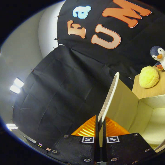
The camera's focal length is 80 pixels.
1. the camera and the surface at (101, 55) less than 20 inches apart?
Nope
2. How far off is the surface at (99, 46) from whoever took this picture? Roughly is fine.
Along the camera's viewing axis, the surface at (99, 46) is 31 inches out.
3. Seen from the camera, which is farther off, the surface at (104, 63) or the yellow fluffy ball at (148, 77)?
Between the surface at (104, 63) and the yellow fluffy ball at (148, 77), the more distant from the lens is the surface at (104, 63).
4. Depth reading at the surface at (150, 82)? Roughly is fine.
The z-distance from the camera to the surface at (150, 82) is 13 inches.
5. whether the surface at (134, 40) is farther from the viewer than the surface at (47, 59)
Nope
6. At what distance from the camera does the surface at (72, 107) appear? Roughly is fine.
The distance from the camera to the surface at (72, 107) is 32 inches.
